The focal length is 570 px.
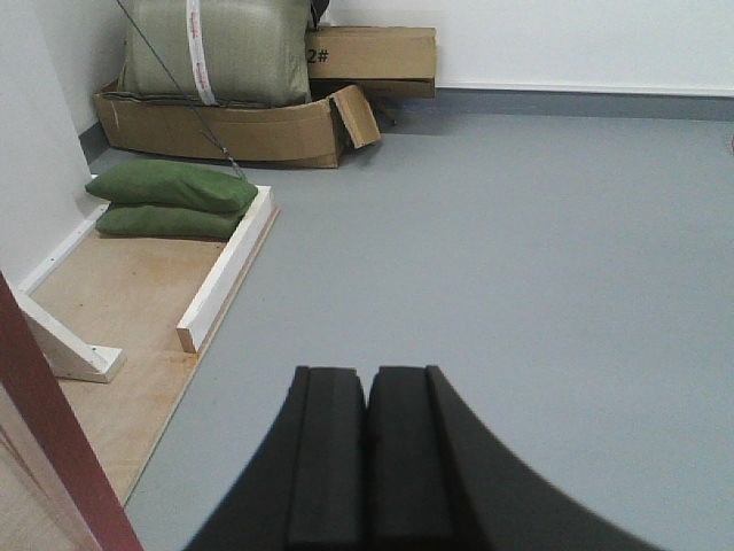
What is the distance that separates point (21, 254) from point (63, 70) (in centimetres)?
80.9

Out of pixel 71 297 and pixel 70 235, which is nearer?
pixel 71 297

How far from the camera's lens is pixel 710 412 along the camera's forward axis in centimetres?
117.9

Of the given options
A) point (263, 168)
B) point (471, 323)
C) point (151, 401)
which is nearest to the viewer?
point (151, 401)

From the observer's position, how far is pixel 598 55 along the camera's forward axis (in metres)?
2.249

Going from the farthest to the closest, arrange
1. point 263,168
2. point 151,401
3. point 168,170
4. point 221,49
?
point 263,168 → point 221,49 → point 168,170 → point 151,401

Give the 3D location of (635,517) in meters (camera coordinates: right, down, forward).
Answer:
(0.478, 0.463, 1.003)

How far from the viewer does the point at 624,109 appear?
2.347 m

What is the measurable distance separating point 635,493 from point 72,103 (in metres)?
2.108

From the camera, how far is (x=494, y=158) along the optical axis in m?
2.117

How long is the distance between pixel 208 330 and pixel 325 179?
82.7cm

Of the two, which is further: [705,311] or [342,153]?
[342,153]

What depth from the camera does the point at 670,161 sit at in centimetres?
205.8

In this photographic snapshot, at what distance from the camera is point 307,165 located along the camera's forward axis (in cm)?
210.4

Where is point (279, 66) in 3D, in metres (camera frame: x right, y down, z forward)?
(-0.286, -0.632, 1.889)

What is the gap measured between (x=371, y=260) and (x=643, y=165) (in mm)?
1109

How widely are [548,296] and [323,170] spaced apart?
3.183 feet

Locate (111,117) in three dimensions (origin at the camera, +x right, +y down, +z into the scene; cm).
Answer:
(-94.4, -51.4, 212.2)

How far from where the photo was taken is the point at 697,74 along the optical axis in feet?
7.309

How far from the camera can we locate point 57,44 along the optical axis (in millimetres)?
1961

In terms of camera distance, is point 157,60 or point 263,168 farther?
point 263,168

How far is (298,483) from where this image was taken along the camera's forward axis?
0.316 feet

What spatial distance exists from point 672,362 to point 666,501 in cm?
37.0
